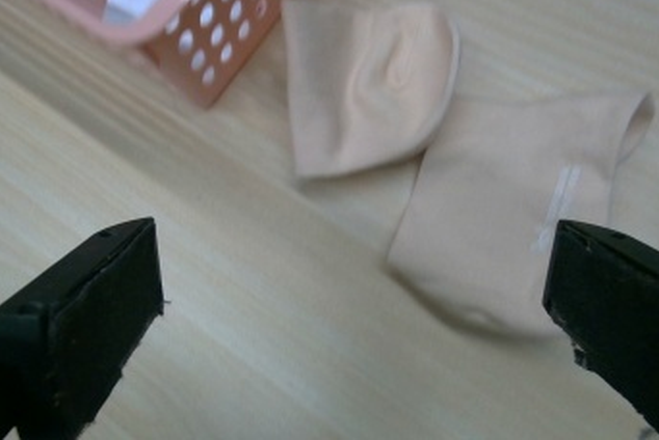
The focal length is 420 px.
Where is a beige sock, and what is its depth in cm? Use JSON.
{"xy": [517, 172], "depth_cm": 20.3}
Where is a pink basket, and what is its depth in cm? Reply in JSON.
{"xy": [193, 39], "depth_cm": 18.3}
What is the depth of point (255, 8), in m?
0.21
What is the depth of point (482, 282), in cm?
19.5
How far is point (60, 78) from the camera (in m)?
0.25
